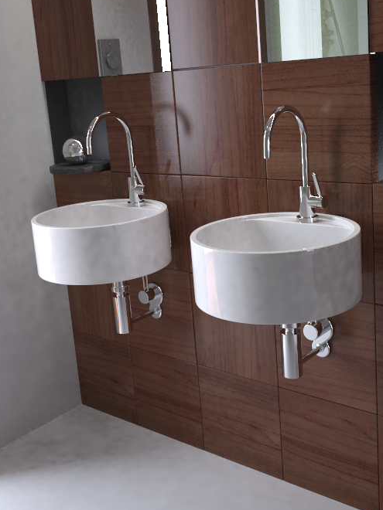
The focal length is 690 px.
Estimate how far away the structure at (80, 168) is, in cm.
243.4
